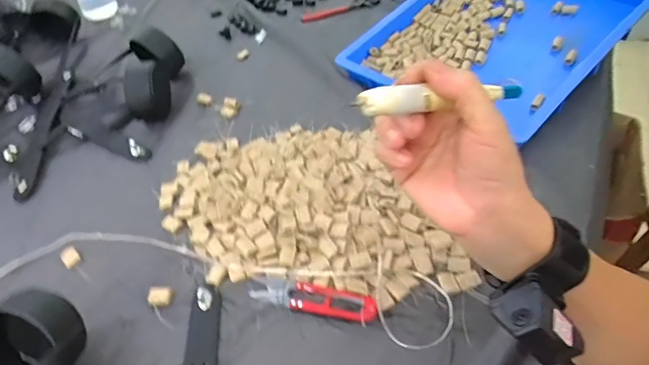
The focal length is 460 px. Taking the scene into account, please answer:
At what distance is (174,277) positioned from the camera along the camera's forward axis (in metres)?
0.45

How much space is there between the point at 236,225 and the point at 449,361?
0.23 m

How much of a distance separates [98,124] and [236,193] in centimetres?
24.9

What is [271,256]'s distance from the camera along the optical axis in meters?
0.44

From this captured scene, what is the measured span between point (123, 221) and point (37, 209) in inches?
4.52

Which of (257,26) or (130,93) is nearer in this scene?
(130,93)

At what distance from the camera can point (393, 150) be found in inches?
11.54

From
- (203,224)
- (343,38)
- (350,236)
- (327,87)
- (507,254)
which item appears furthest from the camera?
(343,38)

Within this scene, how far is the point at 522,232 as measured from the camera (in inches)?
11.39

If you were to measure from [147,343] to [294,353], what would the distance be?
12.8 cm

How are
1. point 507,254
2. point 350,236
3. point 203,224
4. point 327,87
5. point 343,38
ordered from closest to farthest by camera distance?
point 507,254 → point 350,236 → point 203,224 → point 327,87 → point 343,38

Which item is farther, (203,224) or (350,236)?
(203,224)

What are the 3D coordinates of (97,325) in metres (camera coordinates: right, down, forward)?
(-0.205, 0.129, 0.414)

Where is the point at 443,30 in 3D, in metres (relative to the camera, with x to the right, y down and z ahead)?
(0.172, -0.219, 0.661)

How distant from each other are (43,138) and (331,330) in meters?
0.45

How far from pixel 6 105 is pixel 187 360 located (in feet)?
1.71

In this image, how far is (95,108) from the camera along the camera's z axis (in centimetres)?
64.0

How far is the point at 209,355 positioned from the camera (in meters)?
0.38

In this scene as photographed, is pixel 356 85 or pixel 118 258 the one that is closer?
pixel 118 258

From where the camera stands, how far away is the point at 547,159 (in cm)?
51.6

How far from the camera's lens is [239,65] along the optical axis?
71.4 centimetres

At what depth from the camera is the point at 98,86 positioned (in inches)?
26.82

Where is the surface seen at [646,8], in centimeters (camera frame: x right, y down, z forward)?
(41.2, -22.3, 58.7)
